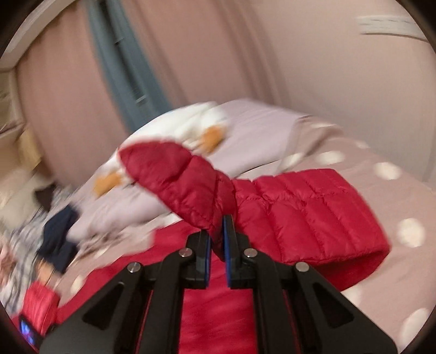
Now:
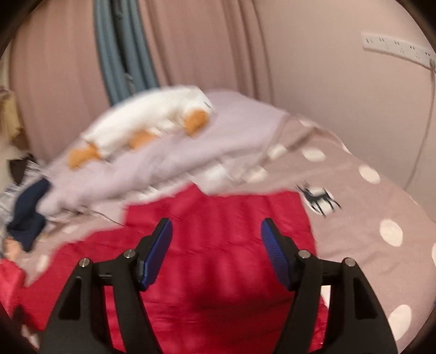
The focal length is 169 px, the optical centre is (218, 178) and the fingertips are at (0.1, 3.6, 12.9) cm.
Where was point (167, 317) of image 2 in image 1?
[198, 323]
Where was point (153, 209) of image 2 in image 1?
[178, 232]
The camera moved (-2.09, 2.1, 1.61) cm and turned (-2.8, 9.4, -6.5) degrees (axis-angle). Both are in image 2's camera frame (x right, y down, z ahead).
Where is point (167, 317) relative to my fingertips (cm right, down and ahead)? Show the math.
Same point in image 1: (198, 323)
Lens distortion: too large to triangulate
Depth by eye ≈ 16.1 cm
Right of the camera ≈ -7.0 cm
Down from the camera ≈ 18.8 cm
Offset = (right, down, depth) - fingertips = (-7.0, 18.8, 16.1) - (0.1, 3.6, 12.9) = (-7.1, 15.2, 3.2) cm
Between the fingers? no
